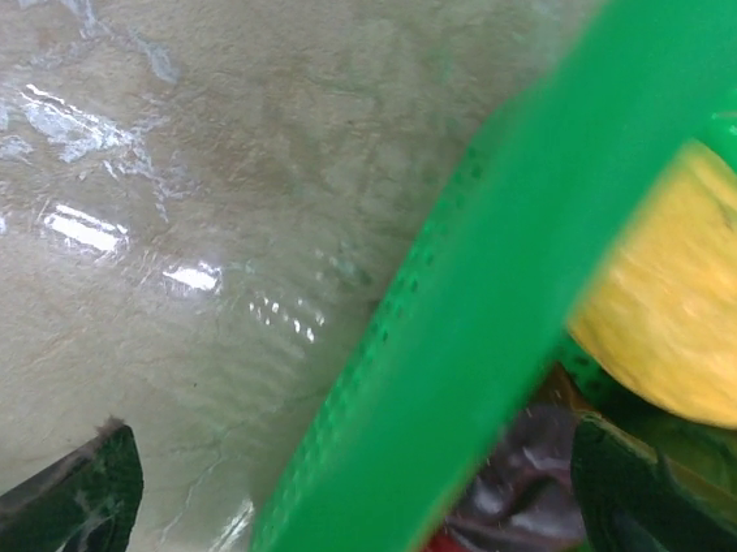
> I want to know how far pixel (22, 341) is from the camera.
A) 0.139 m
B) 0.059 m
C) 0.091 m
A
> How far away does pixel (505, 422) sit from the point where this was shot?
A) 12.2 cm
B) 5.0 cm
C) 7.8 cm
A
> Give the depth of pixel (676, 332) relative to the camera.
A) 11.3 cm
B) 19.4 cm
A
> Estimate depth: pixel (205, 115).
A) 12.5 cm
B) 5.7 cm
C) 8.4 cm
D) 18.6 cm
A
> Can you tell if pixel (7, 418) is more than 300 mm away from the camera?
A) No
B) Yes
A
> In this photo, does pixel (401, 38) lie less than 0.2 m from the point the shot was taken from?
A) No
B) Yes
B
